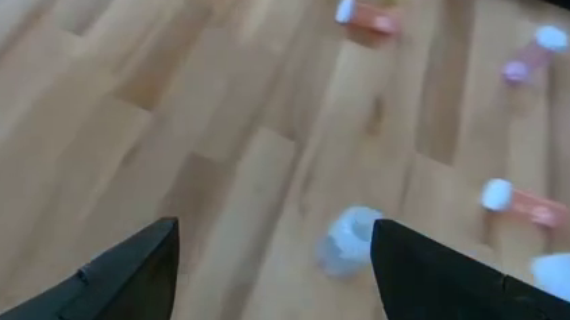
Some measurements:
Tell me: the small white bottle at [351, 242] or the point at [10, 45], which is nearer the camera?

the small white bottle at [351, 242]

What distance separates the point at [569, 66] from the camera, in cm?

52.9 cm

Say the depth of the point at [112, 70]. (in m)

0.372 m

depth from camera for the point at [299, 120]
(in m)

0.395 m

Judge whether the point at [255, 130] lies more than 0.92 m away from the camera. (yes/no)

no

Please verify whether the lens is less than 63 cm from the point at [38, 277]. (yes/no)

yes

